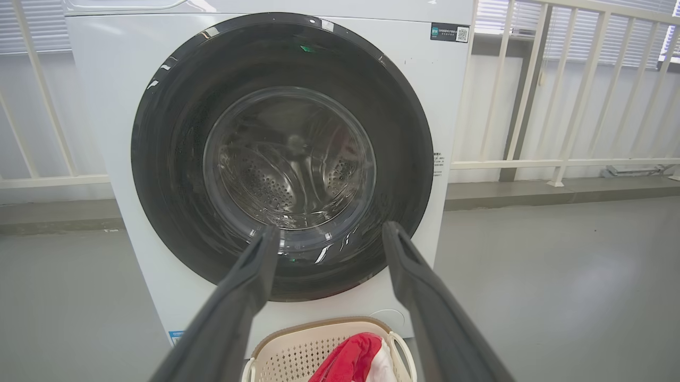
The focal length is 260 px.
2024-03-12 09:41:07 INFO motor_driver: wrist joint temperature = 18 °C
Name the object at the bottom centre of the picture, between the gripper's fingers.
It is a light-coloured laundry basket with cloth in it.
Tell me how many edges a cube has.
12 edges
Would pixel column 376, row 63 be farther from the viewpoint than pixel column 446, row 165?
No.
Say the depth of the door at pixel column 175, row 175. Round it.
Around 41 centimeters.
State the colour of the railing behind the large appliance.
The railing is white.
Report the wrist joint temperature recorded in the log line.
The wrist joint temperature was 18 °C.
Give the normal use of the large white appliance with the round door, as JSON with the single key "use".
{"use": "washing clothes"}
